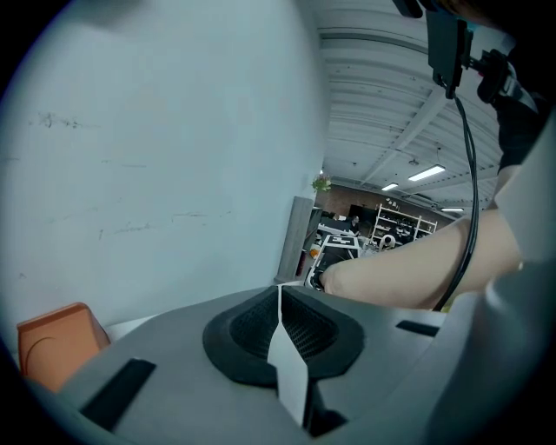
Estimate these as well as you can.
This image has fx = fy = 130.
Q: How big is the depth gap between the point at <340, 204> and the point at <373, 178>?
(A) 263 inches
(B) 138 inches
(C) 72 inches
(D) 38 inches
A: D
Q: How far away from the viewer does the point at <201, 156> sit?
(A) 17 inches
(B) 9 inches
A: B
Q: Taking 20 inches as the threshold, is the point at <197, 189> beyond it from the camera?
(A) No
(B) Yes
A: A
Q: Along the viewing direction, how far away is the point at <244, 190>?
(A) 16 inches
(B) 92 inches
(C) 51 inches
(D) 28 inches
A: A
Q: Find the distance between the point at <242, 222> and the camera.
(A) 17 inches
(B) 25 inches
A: A
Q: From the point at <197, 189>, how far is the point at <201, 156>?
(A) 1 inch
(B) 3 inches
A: B
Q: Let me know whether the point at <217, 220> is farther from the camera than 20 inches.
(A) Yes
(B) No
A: B
